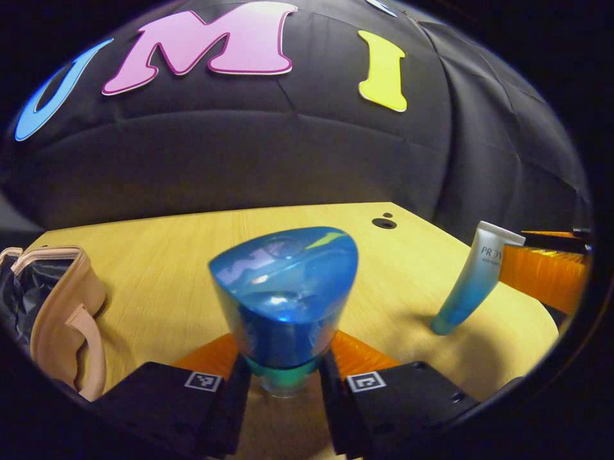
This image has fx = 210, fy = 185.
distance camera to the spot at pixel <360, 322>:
18.9 centimeters
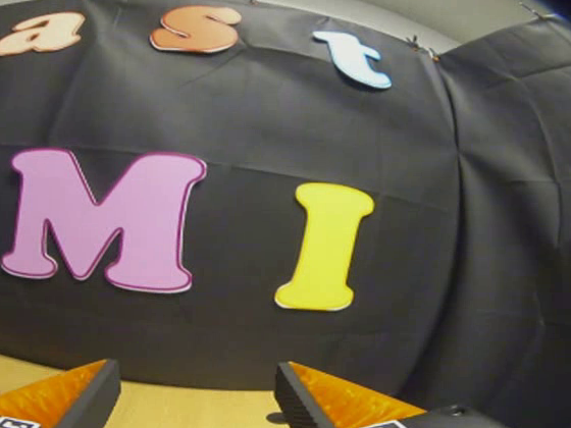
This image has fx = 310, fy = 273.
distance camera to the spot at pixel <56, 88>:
40.7 centimeters
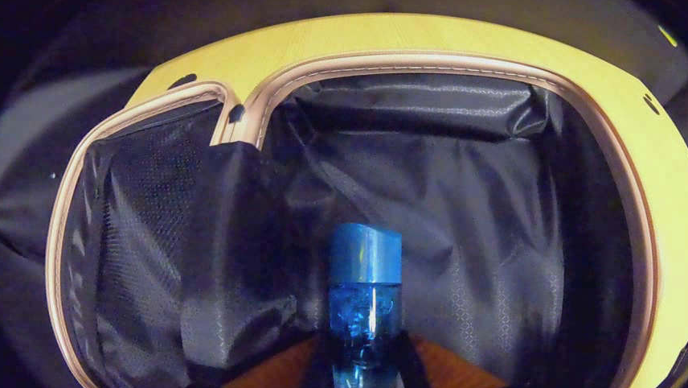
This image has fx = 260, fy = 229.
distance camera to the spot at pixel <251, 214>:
11.9 centimeters
